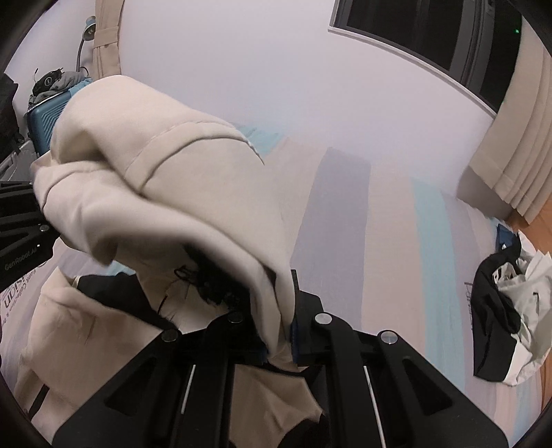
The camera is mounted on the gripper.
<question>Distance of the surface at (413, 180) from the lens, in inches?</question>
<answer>About 24.0 in.</answer>
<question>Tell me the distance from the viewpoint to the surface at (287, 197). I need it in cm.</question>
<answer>About 47.3 cm.</answer>
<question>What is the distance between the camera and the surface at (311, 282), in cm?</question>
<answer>About 34.9 cm.</answer>
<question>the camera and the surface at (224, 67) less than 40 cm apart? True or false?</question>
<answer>False.</answer>
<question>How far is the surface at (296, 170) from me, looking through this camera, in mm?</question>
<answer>About 540 mm.</answer>
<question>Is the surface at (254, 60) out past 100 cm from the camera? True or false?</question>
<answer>False.</answer>
